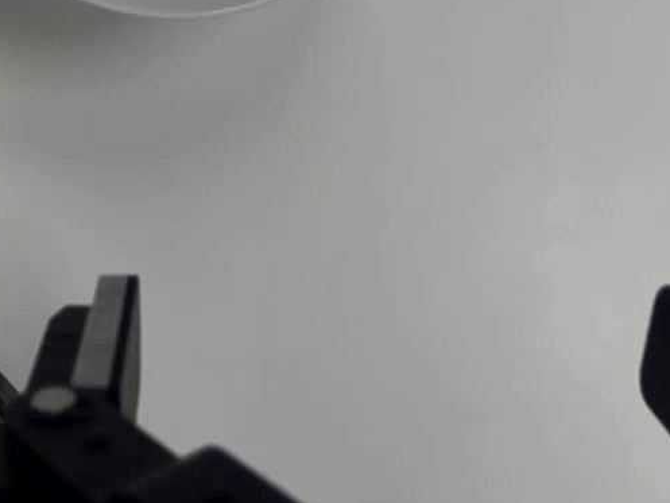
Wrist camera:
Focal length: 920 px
1. Please determine whether the spot at pixel (x=194, y=153) is closer to the camera than the spot at pixel (x=631, y=424).
Yes
2. What distance separates the spot at pixel (x=333, y=3) from the camera?
Around 353 mm.
3. How far does the camera sit from the spot at pixel (x=570, y=251)?
It's roughly 427 mm from the lens.
4. The spot at pixel (x=283, y=23): more than 700 mm from the lens or not?
No
5. Find the distance between the spot at pixel (x=490, y=31) and the camera.
It's about 378 mm away.
6. Where along the depth axis is the spot at pixel (x=266, y=277), counting from the camera?
It's about 385 mm away.
